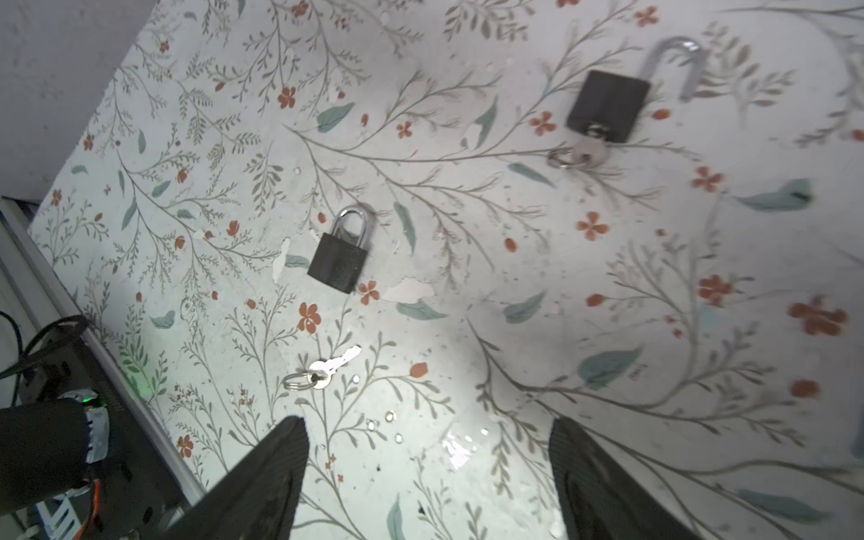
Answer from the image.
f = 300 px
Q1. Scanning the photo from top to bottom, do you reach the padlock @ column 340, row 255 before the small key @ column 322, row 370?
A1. yes

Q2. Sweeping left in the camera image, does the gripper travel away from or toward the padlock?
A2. toward

